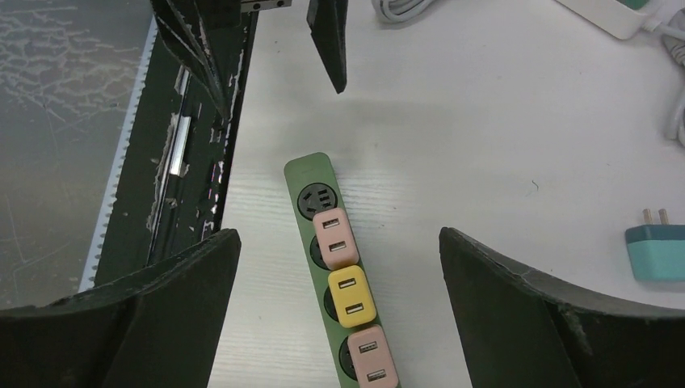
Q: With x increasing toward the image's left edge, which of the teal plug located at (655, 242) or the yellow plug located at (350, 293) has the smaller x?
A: the teal plug
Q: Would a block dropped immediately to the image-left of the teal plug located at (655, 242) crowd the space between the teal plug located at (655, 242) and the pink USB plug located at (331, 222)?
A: yes
